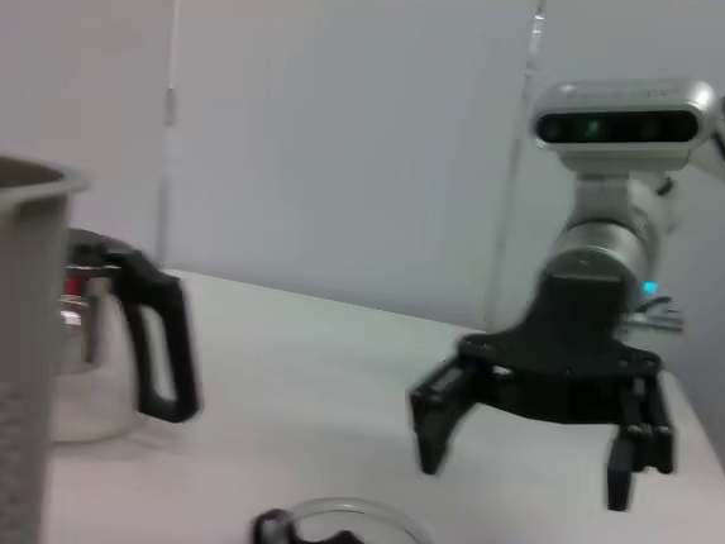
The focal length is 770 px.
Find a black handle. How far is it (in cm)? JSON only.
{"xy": [142, 285], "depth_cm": 47.1}
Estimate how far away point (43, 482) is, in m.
0.305
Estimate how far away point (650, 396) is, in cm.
35.0
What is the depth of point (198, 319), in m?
0.752
